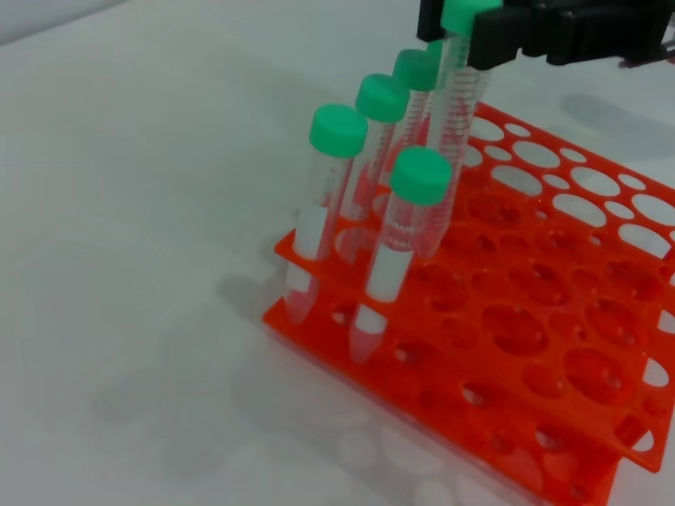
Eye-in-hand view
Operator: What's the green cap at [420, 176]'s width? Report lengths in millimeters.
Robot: 19 mm.
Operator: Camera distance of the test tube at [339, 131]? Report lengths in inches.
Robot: 8.9 in.
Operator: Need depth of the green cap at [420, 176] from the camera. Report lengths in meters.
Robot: 0.217 m.
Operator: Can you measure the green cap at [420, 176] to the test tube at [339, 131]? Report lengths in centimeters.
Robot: 3.4 cm.
